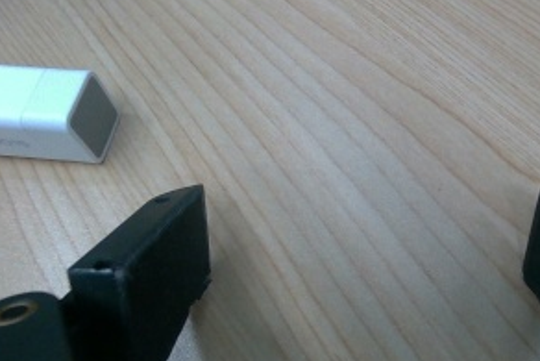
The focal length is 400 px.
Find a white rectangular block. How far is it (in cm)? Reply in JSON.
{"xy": [37, 113], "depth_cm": 9.9}
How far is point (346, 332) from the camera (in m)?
0.094
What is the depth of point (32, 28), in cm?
14.3
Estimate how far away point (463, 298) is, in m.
0.097
